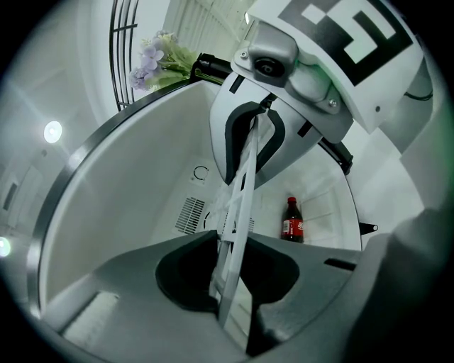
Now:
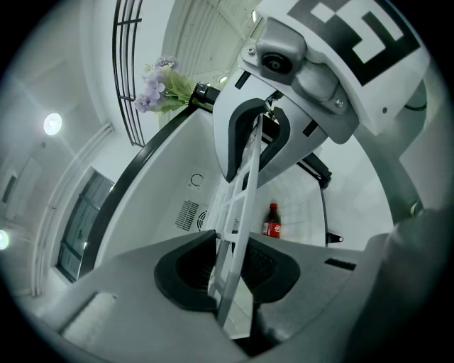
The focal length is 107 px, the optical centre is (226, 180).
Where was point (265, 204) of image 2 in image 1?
[281, 199]
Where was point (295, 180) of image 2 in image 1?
[315, 167]
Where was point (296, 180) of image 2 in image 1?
[316, 167]
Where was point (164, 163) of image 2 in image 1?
[156, 132]
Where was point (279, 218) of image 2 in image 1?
[300, 213]
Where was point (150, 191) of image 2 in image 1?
[134, 173]
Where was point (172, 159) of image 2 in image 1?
[169, 132]
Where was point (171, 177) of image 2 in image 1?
[168, 163]
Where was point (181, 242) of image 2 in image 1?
on the gripper
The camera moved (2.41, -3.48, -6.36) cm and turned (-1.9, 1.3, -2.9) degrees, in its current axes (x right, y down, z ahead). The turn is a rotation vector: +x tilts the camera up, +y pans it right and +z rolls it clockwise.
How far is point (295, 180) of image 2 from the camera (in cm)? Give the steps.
Match in image 1: (315, 167)
Lens distortion: too large to triangulate
Depth by eye ≈ 31.4 cm
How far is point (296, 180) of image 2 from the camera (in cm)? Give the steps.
Match in image 1: (316, 167)
Lens distortion: too large to triangulate
Depth by eye ≈ 31.3 cm
